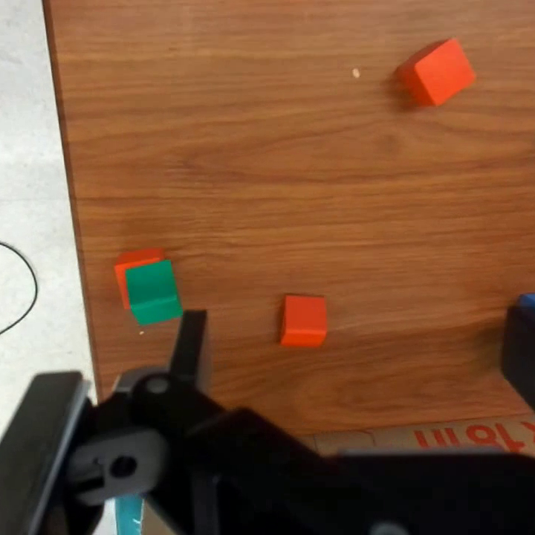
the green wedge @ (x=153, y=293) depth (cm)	33.9
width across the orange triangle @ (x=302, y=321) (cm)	3.3
